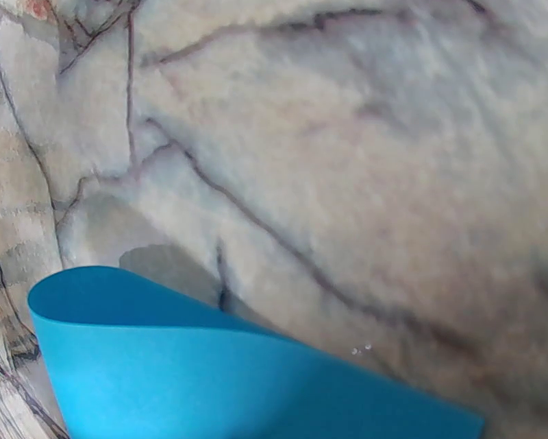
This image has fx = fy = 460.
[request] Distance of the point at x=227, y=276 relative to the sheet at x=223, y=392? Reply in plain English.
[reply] The sheet at x=223, y=392 and the point at x=227, y=276 are 2.0cm apart.
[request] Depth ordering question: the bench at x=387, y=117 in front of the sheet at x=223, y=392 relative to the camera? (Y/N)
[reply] Y.
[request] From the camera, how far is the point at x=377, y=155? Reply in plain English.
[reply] Looking through the camera, the point at x=377, y=155 is about 5.5cm away.
